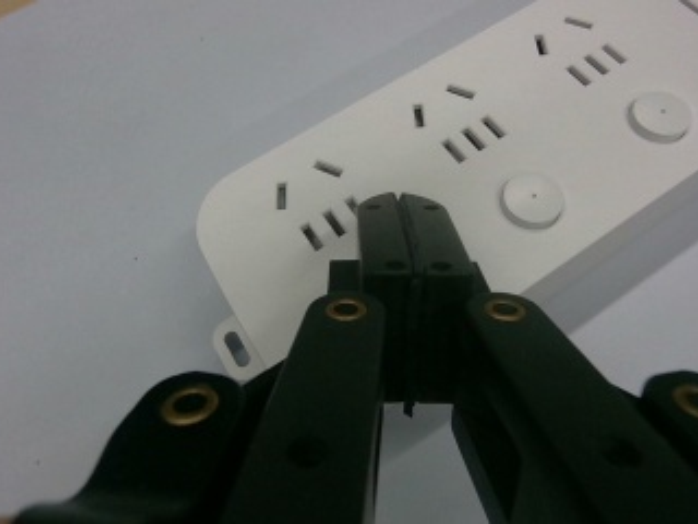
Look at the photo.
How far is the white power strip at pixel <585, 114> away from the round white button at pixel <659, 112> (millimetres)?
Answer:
18 mm.
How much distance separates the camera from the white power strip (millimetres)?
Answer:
122 mm.
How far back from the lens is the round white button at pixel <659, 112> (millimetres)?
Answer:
119 mm.
